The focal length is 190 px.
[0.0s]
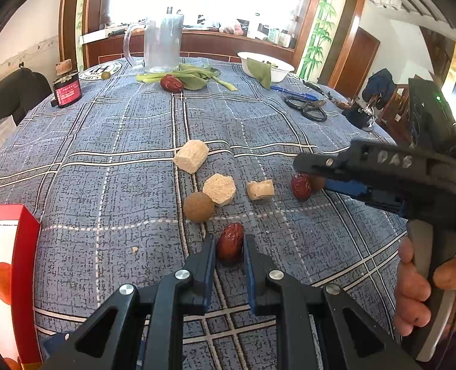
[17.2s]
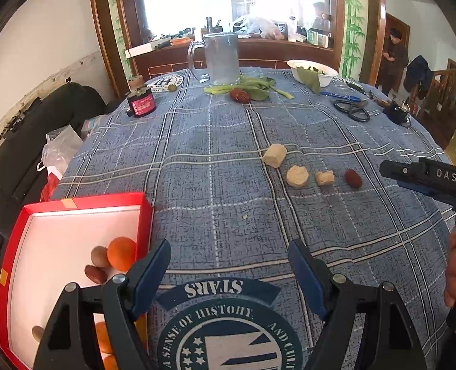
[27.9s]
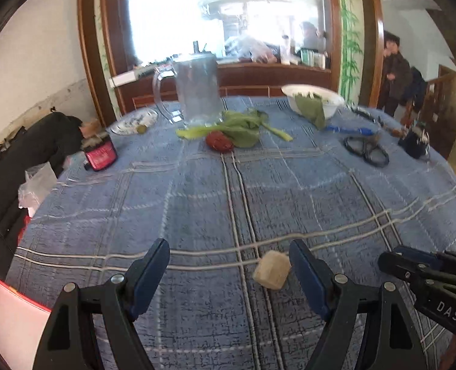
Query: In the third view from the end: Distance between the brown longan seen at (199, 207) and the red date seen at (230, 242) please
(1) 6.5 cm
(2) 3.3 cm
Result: (2) 3.3 cm
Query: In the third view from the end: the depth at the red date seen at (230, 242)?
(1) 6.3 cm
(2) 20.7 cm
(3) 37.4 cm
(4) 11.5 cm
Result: (4) 11.5 cm
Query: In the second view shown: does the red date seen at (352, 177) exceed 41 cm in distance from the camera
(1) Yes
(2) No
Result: (2) No
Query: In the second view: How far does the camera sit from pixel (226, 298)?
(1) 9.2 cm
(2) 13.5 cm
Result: (2) 13.5 cm
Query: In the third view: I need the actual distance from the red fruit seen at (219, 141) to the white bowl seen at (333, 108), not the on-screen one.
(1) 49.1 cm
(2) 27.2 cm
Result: (2) 27.2 cm
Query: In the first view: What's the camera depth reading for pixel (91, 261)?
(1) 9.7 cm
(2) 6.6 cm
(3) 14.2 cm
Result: (1) 9.7 cm
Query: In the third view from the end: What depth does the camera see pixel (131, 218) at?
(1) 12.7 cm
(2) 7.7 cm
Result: (1) 12.7 cm
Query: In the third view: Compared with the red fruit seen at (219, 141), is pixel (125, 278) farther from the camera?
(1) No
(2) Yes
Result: (1) No
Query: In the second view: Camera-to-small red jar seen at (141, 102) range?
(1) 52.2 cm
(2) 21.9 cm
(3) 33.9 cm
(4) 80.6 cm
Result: (3) 33.9 cm
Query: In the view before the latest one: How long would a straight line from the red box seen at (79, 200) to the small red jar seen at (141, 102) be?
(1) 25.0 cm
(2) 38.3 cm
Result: (1) 25.0 cm
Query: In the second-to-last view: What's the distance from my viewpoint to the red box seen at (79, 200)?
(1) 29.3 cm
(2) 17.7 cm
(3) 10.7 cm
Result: (2) 17.7 cm
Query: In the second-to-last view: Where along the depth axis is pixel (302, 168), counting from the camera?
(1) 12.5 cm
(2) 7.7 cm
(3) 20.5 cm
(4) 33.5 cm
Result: (3) 20.5 cm
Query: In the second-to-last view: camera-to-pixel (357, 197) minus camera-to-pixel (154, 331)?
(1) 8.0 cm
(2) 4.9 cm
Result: (1) 8.0 cm
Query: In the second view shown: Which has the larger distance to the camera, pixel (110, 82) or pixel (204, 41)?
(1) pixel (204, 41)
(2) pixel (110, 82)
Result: (2) pixel (110, 82)
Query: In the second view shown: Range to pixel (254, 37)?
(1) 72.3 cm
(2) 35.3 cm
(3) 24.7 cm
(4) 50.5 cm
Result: (1) 72.3 cm
